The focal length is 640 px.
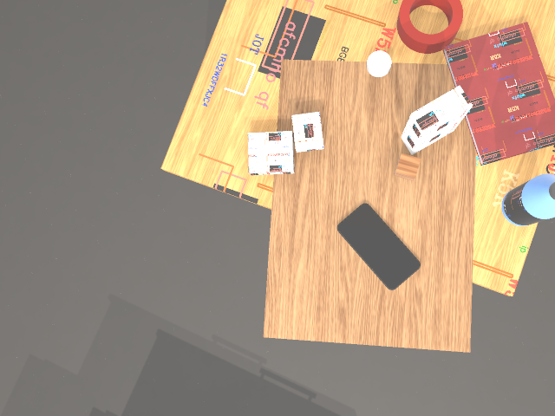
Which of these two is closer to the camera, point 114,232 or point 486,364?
point 486,364

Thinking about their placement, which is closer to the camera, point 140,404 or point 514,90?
point 514,90

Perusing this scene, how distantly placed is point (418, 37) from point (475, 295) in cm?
90.3

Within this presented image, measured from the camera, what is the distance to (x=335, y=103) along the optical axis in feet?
3.917

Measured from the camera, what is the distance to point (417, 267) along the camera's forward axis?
113.7 centimetres

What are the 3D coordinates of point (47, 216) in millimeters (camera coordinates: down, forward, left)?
(25, 1939, 695)

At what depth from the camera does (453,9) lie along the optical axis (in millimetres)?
1146

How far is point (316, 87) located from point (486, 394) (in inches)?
41.48

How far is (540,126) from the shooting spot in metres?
1.138

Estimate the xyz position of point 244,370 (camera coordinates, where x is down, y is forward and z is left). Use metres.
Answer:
(0.463, 1.831, 0.095)

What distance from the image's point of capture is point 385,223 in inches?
45.40

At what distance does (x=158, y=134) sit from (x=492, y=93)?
42.56 inches

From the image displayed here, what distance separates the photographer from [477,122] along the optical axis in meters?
1.149

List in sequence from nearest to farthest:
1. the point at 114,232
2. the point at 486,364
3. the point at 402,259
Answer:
the point at 402,259
the point at 486,364
the point at 114,232

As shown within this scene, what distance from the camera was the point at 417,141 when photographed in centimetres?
107.1

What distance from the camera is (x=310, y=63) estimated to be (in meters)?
1.207

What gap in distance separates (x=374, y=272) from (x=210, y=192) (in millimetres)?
858
